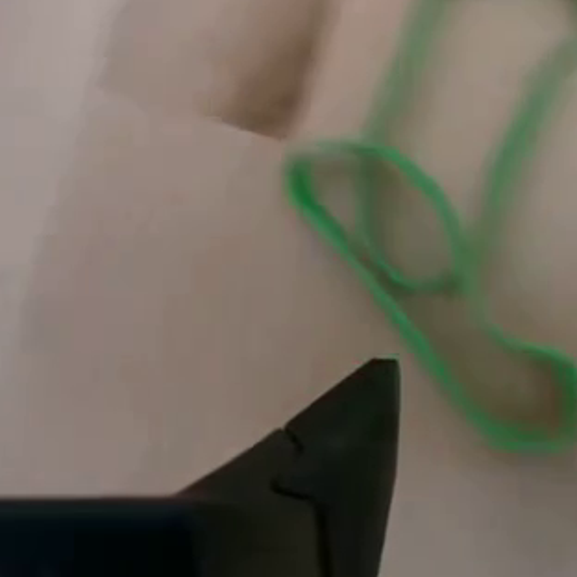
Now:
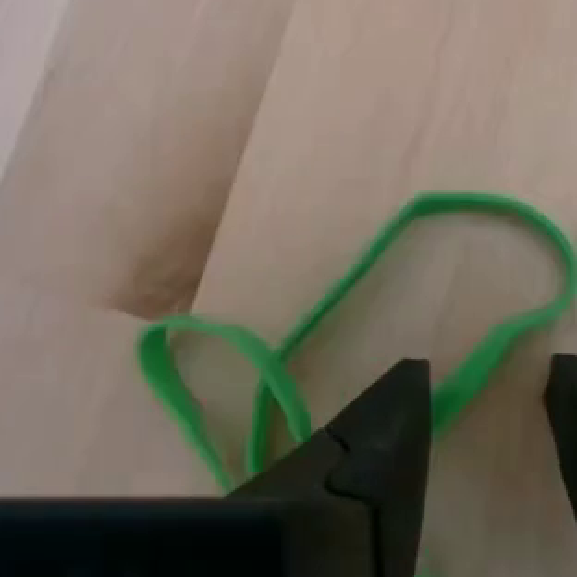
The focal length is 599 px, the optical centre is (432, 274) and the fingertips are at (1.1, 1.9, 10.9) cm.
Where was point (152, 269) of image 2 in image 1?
[259, 88]
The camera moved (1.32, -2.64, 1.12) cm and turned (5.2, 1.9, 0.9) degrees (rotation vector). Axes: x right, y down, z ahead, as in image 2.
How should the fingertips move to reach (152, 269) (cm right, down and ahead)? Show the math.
Same point in image 1: (259, 88)
Lens distortion: small
Corrected for the turn = (259, 88) rotated by (-5.2, -1.9, -0.9) degrees = (239, 147)
Parallax in y = 147 - 269 = -122 px
Pixels from centre = 147 - 274 = -127 px
Depth = (focal length × move down - pixels from centre × move ahead) / parallax = (599 × (-2.64) - (-127) × 1.12) / (-122) = (-1581.36 - (-142.24)) / (-122) = -1439.12 / (-122) = 11.8 cm
Right of the camera = (x - centre x) × depth / focal length = (152 - 432) × 11.8 / 599 = -5.5 cm
Down from the camera = (y - centre y) × depth / focal length = (269 - 274) × 11.8 / 599 = -0.1 cm
From the fingertips = (right, down, depth) - fingertips = (-5.5, -0.1, 11.8) - (1.1, 1.9, 10.9) = (-6.6, -2.0, 0.9) cm
Would closing now pinch that exact spot? no
